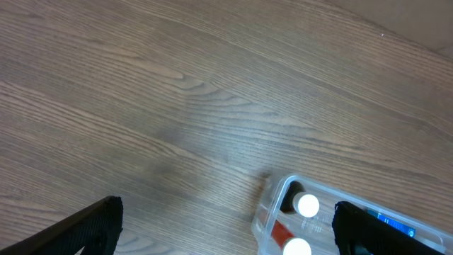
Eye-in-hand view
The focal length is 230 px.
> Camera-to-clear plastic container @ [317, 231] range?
421 mm.
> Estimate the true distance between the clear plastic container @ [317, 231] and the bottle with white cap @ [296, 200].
161 mm.
